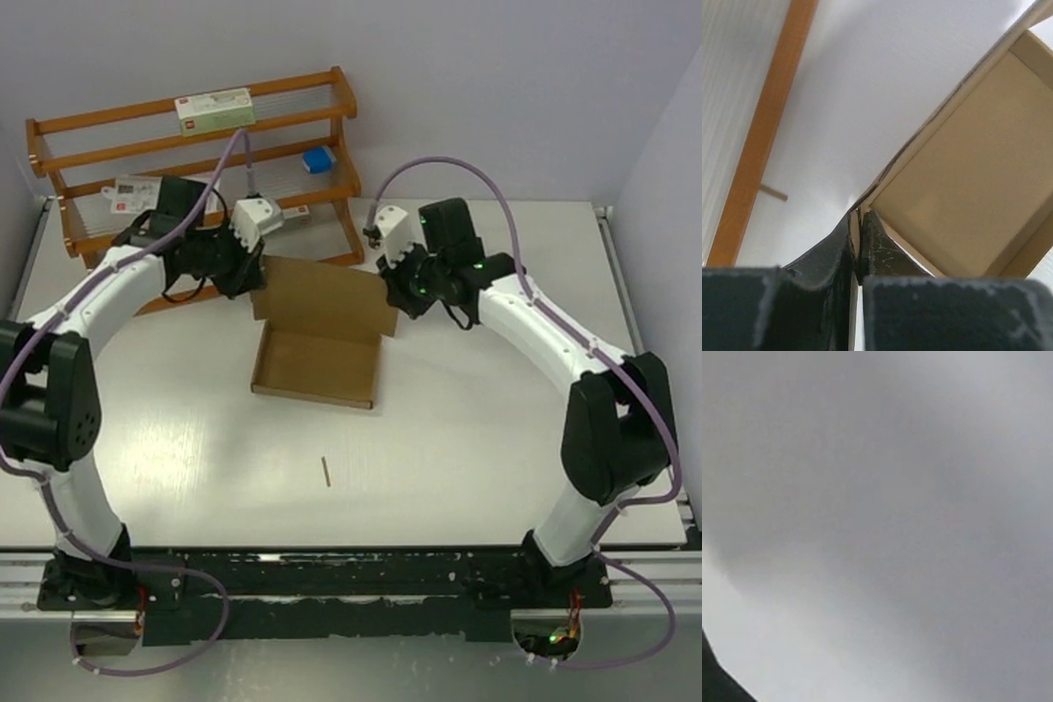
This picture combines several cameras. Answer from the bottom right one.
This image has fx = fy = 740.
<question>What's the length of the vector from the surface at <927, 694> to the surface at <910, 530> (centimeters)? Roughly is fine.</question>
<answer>7 cm</answer>
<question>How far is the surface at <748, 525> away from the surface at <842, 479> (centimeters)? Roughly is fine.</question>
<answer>4 cm</answer>
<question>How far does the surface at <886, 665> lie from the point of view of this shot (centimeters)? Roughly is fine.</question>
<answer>30 cm</answer>
